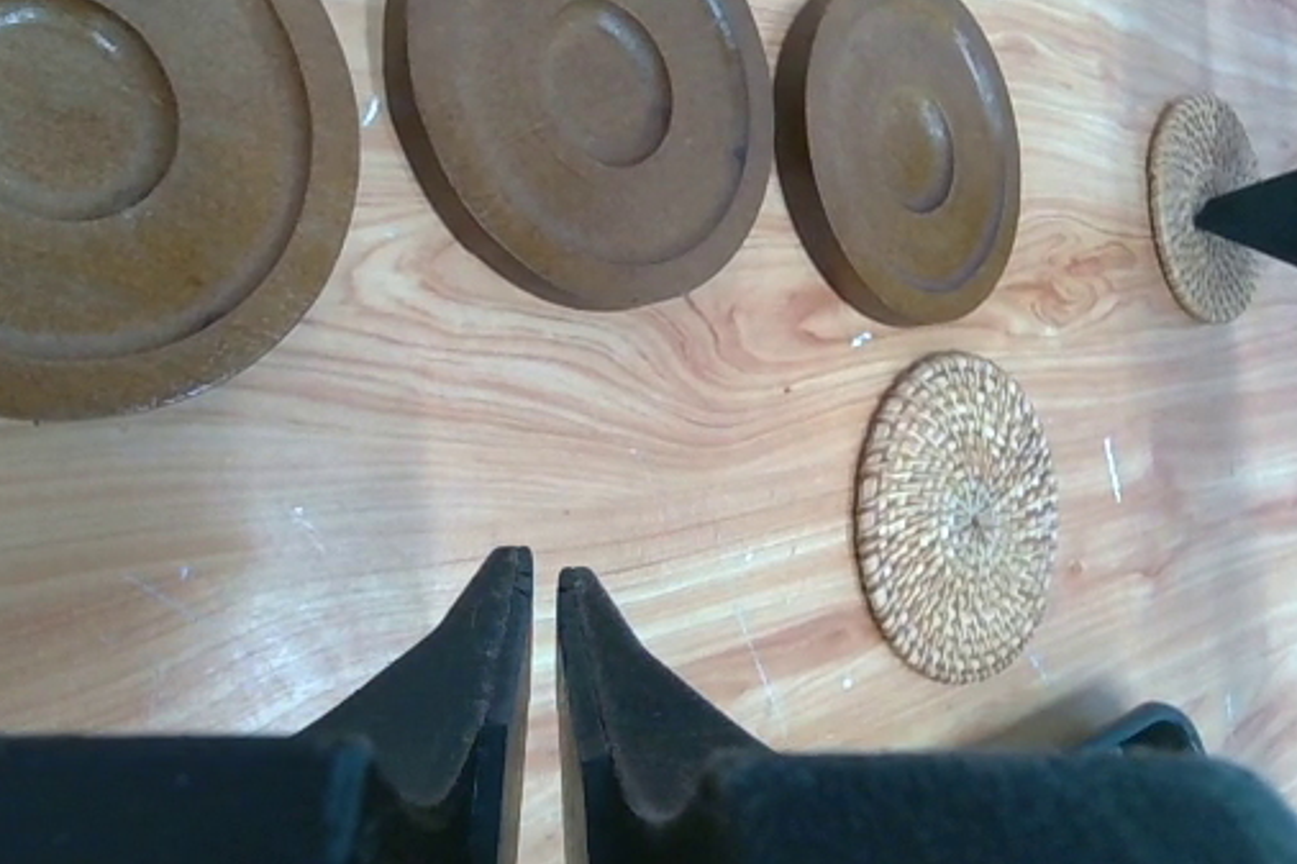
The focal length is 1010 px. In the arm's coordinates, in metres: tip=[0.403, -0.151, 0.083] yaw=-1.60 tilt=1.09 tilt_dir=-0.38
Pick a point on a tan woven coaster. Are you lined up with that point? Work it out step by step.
Tan woven coaster: at (957, 488)
Going straight down, the gripper lands at: (351, 569)
Gap right in the image ≈ 0.209 m
Gap up in the image ≈ 0.031 m
Image right, in the arm's axes = (cos(yaw), sin(yaw)) = (cos(-1.60), sin(-1.60)) = (-0.029, -1.000)
Image up, in the arm's axes = (-sin(yaw), cos(yaw)) = (1.000, -0.029)
Move = gap right × image right + gap up × image up = 0.209 × (-0.029, -1.000) + 0.031 × (1.000, -0.029) = (0.025, -0.210) m
Target = tip + move = (0.403, -0.151) + (0.025, -0.210) = (0.428, -0.361) m
Length of the move = √(0.025² + (-0.210)²) = 0.211 m
Lined up (within 0.02 m)? 0.211 ≥ 0.02, so no
